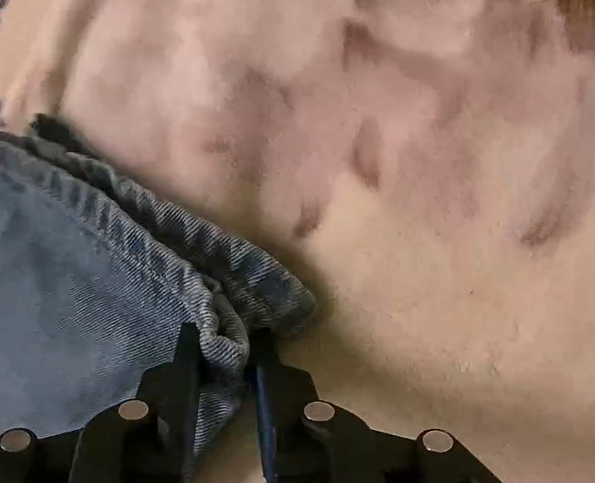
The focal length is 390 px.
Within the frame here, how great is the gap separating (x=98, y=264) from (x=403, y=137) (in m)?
0.107

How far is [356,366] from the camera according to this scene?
0.359 feet

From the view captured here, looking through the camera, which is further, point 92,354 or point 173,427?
point 92,354

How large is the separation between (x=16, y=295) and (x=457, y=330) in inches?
6.91

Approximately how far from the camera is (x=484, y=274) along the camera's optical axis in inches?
3.91

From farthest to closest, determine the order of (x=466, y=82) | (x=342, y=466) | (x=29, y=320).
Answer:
(x=29, y=320), (x=466, y=82), (x=342, y=466)

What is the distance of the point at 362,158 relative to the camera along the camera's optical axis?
0.107 meters

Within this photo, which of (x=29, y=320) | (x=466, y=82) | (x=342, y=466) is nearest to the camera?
(x=342, y=466)

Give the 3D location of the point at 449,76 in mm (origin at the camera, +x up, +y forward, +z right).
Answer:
(45, 96, 44)

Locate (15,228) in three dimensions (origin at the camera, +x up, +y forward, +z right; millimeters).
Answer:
(6, 140, -125)

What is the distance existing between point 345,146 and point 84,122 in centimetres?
10.6

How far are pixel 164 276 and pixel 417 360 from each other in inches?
3.07

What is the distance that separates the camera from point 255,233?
11.8 cm

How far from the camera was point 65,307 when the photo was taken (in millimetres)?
128

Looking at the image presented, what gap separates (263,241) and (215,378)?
43 millimetres

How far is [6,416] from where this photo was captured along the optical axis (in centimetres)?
13.7

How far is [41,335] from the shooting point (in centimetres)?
13.5

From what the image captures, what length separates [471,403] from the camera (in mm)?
101

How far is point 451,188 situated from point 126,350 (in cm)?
11.2

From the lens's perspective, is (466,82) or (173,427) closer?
(173,427)

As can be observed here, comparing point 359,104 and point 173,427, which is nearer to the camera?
point 173,427

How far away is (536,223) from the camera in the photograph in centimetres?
9.2

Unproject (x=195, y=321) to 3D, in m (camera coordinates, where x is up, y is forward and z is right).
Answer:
(-0.022, 0.103, -0.028)
